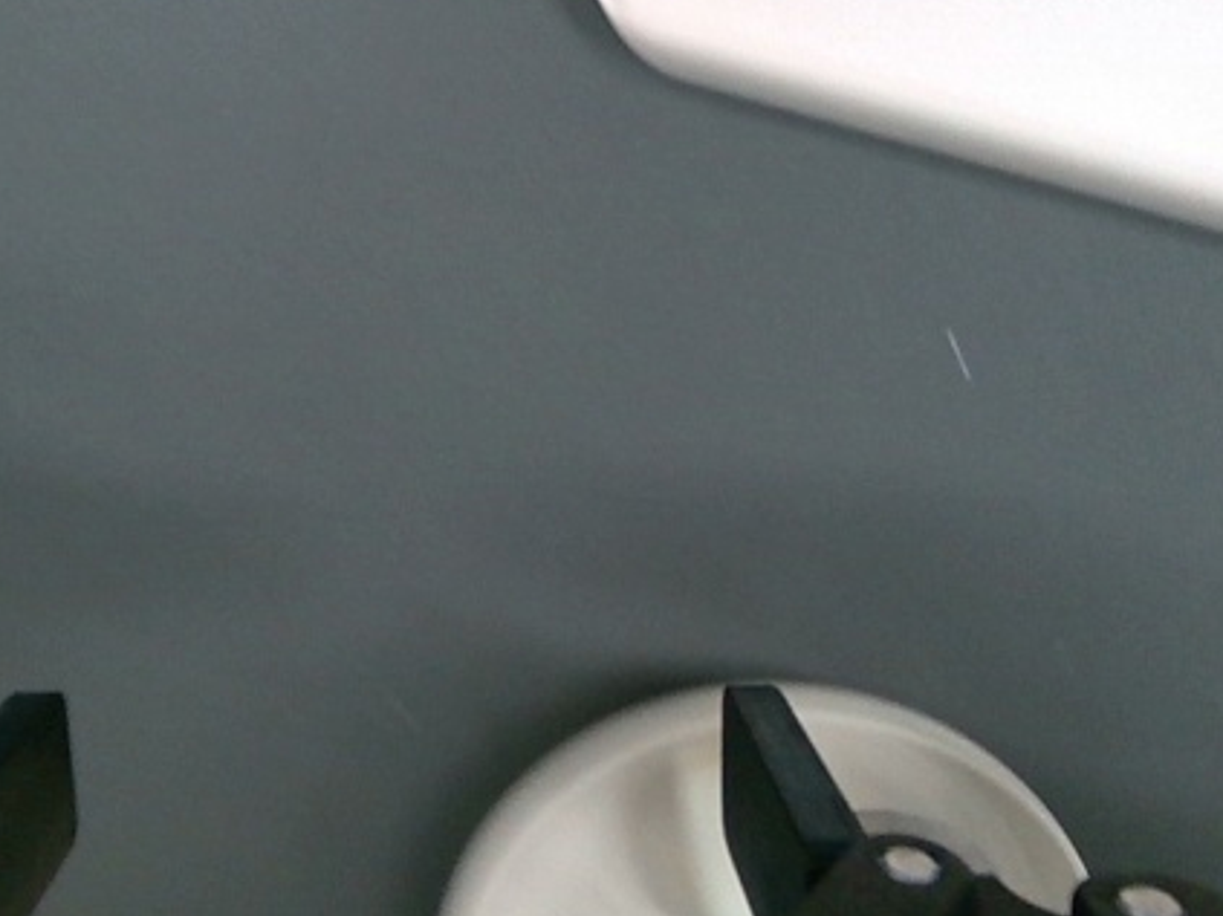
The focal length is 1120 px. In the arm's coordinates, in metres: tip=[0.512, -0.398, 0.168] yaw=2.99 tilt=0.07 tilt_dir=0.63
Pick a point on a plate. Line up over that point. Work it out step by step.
Plate: pixel (608, 876)
Where the gripper would land: (465, 467)
Error right in the image ≈ 0.043 m
Error up in the image ≈ -0.133 m
Image right, in the arm's axes = (cos(yaw), sin(yaw)) = (cos(2.99), sin(2.99)) = (-0.989, 0.151)
Image up, in the arm's axes = (-sin(yaw), cos(yaw)) = (-0.151, -0.989)
Move = error right × image right + error up × image up = 0.043 × (-0.989, 0.151) + (-0.133) × (-0.151, -0.989) = (-0.022, 0.138) m
New position = tip + move = (0.512, -0.398) + (-0.022, 0.138) = (0.490, -0.260) m
Length of the move = √((-0.022)² + 0.138²) = 0.140 m
Lined up already (within 0.02 m)? 0.140 ≥ 0.02, so no
